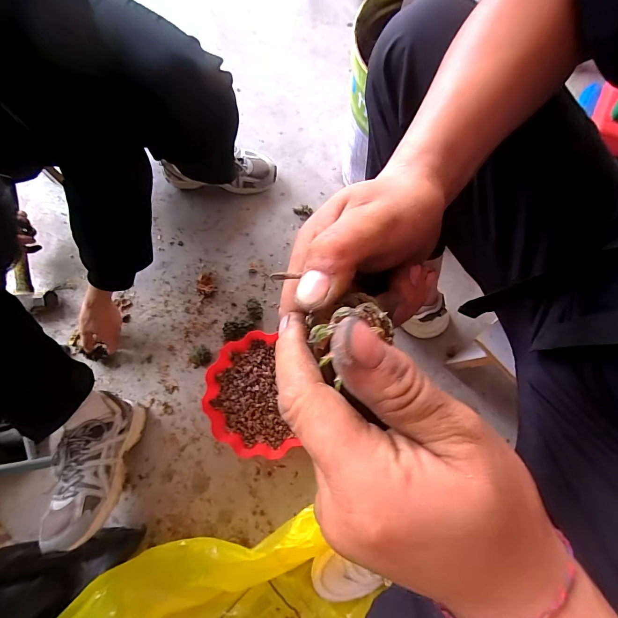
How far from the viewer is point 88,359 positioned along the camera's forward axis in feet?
2.357

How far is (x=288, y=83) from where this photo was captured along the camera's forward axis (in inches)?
36.63

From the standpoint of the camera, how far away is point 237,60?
96.8 cm

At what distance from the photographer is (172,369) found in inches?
28.18

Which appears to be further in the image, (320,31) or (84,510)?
(320,31)

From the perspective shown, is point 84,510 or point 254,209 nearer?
point 84,510

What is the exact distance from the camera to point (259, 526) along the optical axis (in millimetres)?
632

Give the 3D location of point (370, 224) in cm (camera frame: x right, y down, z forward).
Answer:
(2.8, -3.9, 15.7)

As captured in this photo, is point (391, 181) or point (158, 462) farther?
point (158, 462)

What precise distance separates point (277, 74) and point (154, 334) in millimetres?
770

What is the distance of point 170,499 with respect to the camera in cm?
65.2

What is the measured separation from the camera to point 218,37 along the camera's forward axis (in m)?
0.995

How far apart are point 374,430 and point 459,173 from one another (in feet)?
0.605

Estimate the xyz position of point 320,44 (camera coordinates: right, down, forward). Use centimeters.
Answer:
(3.4, -76.4, 97.8)

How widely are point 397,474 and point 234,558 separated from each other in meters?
0.500

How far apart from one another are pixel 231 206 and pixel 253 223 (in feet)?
0.222

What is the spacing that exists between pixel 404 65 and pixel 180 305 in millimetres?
612

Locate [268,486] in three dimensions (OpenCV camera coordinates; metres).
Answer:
(-0.078, 0.341, 0.653)

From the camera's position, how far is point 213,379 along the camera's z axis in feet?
2.234

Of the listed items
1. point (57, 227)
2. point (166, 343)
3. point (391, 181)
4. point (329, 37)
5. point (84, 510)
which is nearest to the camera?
point (391, 181)

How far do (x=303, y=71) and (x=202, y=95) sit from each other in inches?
26.53

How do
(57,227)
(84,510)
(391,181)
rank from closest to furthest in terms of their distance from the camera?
(391,181) → (84,510) → (57,227)

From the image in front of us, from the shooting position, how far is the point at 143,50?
0.369 m
